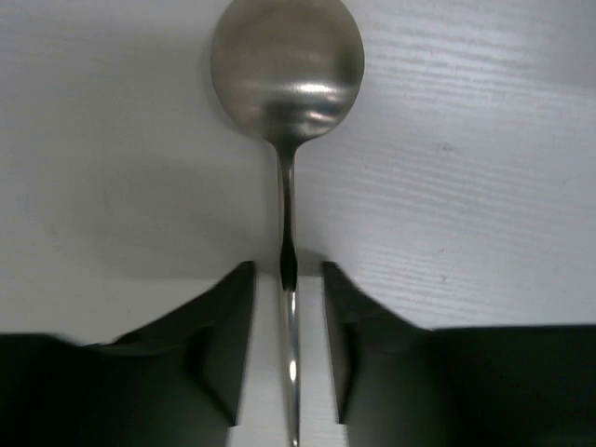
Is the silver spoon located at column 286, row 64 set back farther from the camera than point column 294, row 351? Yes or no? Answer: no
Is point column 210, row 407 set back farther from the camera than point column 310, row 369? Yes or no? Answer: no
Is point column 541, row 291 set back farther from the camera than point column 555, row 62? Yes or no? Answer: yes
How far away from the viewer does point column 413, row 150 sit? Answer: roughly 5.3 inches
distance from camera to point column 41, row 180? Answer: roughly 5.4 inches
